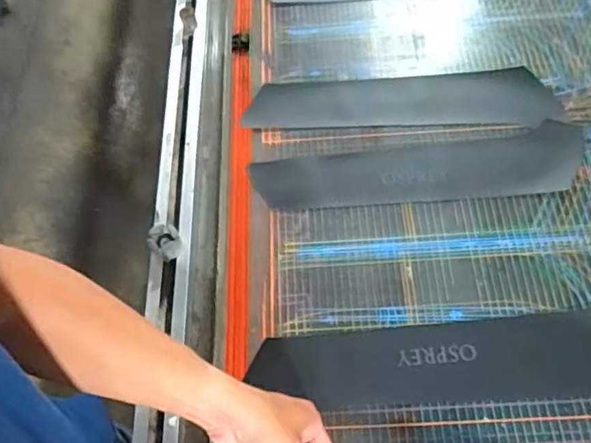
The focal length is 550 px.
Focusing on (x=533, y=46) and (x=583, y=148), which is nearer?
(x=583, y=148)

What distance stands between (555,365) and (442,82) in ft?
1.457

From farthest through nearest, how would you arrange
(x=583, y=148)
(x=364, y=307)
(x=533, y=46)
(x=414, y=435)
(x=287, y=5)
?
(x=287, y=5), (x=533, y=46), (x=583, y=148), (x=364, y=307), (x=414, y=435)

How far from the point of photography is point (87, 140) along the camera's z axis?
1.985 m

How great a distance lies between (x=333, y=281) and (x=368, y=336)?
84 mm

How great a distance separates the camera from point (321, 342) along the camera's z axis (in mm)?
684

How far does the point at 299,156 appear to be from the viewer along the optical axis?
0.816 meters

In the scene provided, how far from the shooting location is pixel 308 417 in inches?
21.23

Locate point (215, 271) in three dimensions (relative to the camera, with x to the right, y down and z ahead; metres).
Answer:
(-0.109, 0.068, 0.753)

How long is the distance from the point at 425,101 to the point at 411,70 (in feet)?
0.229

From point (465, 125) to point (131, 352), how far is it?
1.888 ft

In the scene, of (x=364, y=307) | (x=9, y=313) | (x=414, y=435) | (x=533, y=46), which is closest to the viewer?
(x=9, y=313)

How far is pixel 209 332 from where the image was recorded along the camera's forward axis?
2.388 ft

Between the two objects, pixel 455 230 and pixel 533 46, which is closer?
pixel 455 230

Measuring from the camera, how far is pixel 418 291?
2.306 ft

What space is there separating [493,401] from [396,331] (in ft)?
0.436

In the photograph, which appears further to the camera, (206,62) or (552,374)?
(206,62)

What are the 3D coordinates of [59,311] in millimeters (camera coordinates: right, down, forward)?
(-193, 74, 456)

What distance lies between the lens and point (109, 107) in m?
2.022

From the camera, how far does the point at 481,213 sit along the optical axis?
742 millimetres

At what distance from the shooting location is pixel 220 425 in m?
0.503

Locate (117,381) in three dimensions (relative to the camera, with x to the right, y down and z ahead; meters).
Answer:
(-0.152, 0.137, 0.478)

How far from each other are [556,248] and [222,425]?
48.1cm
